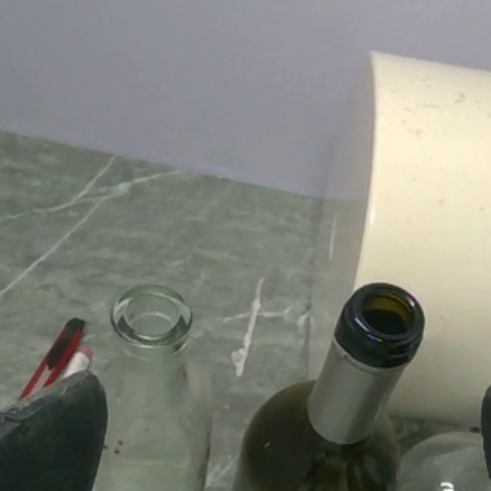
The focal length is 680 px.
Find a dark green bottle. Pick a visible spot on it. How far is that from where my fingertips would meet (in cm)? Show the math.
Where the fingertips would meet: at (291, 388), depth ~ 14.9 cm
Dark green bottle: at (318, 462), depth ~ 28.3 cm
Ahead = object depth - fingertip depth = 28.3 - 14.9 = 13.4 cm
Right of the fingertips ~ 0.6 cm
Down from the fingertips ~ 4.7 cm
Distance = sqrt(ahead**2 + right**2 + down**2) = sqrt(13.4**2 + 0.6**2 + 4.7**2) = 14.2 cm
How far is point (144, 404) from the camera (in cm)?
27.2
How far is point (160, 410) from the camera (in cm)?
27.8
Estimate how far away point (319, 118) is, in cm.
61.9
